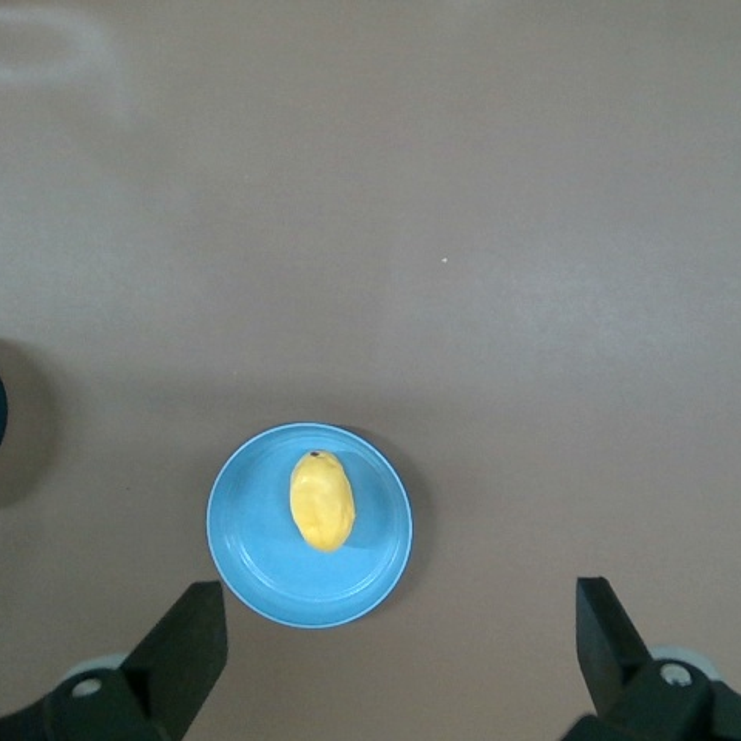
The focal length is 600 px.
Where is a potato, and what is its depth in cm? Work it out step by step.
Position in the image: (321, 499)
Edge pixels: (315, 450), (328, 552)
Size in the image = sqrt((328 - 315)^2 + (552 - 450)^2) = 103 px
Real size: about 9.0 cm
Distance = focal length * real size / size in the image = 600 * 9.0 / 103 = 52.4 cm
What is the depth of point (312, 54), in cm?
56.7
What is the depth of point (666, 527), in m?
0.566
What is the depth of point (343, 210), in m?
0.571
